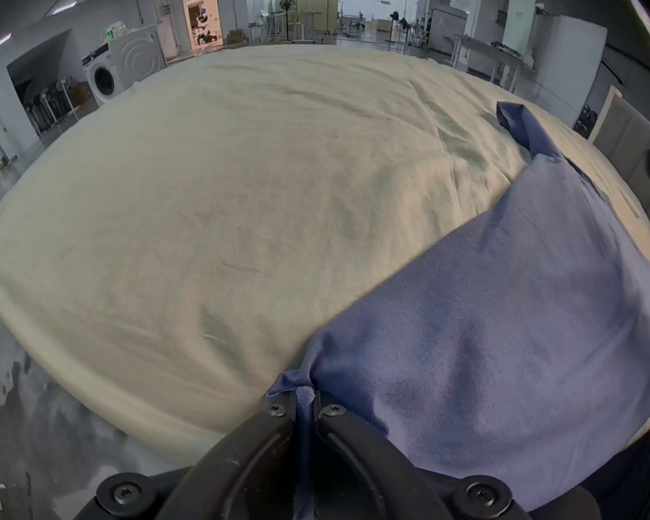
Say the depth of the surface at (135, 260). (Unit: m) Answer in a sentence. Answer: From the lens, the surface at (135, 260) is about 0.121 metres away.
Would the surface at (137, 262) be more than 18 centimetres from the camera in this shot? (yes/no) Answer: No.
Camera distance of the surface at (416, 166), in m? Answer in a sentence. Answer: The surface at (416, 166) lies at roughly 0.182 metres from the camera.
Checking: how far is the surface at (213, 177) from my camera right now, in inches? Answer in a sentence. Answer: The surface at (213, 177) lies at roughly 6.4 inches from the camera.
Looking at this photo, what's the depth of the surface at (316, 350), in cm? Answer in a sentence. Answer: The depth of the surface at (316, 350) is 10.5 centimetres.
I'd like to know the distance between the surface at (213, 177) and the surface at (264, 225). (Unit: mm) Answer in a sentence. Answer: The distance from the surface at (213, 177) to the surface at (264, 225) is 64 millimetres.
